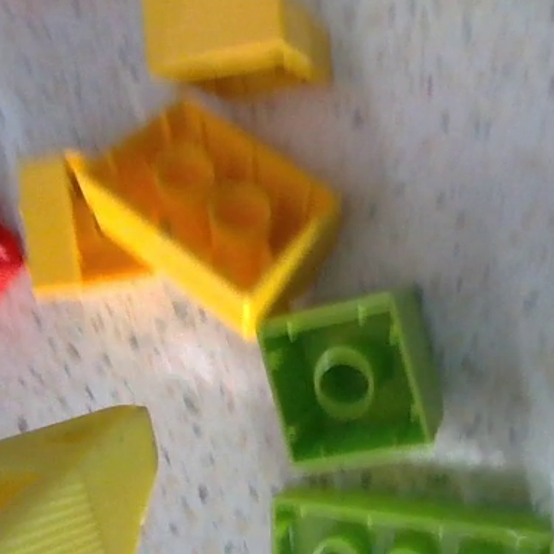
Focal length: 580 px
If the yellow lego at column 207, row 214 were moved halfway toward the upturned lime green lego at column 347, row 377, would it then be right of the upturned lime green lego at column 347, row 377 in the camera's view? Return JSON. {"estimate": "no"}
Suppose a robot labels objects in order along a horizontal pass, and the upturned lime green lego at column 347, row 377 gets a later label than the yellow lego at column 207, row 214. Did it start at the left or right? Return JSON. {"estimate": "left"}
